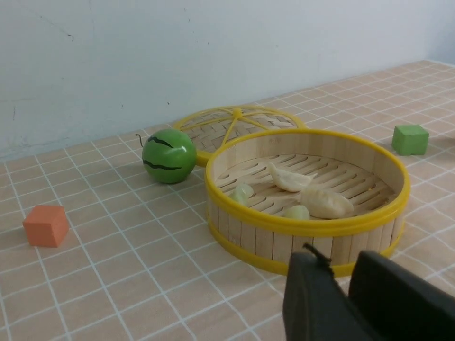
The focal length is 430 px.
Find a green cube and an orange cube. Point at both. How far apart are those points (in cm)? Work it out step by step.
Green cube: at (410, 135), depth ≈ 60.4 cm
Orange cube: at (45, 221), depth ≈ 48.2 cm
Difference in the image plane ≈ 48.9 cm
Depth difference = 60.4 - 48.2 = 12.2 cm
Straight-line distance = √(difference in the image plane² + depth difference²) = √(48.9² + 12.2²) = 50.4 cm
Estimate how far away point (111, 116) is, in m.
0.758
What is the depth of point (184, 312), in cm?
39.8
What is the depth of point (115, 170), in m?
0.651
